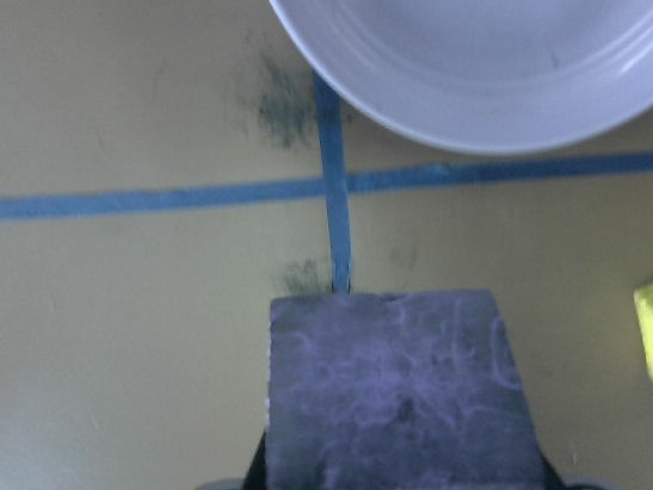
Please report the distance between the lens and the spot at (x=632, y=482).
A. 0.690 m
B. 2.630 m
C. 0.354 m
D. 1.348 m
C. 0.354 m
Tell me whether the spot at (x=74, y=93) is closer to the camera than the spot at (x=16, y=364).
A. Yes
B. No
A. Yes
camera to the spot at (x=244, y=178) distance pls
A. 0.912 m
B. 0.251 m
C. 0.479 m
B. 0.251 m
Taking depth into account, what's the distance between the spot at (x=244, y=178) and the spot at (x=349, y=141)?
A. 0.031 m
B. 0.050 m
B. 0.050 m
What's the distance to the spot at (x=349, y=141) from the camera position?
A. 0.243 m
B. 0.527 m
C. 1.141 m
A. 0.243 m
Distance of the spot at (x=16, y=364) relative to the spot at (x=470, y=109)?
A. 0.266 m
B. 0.173 m
A. 0.266 m
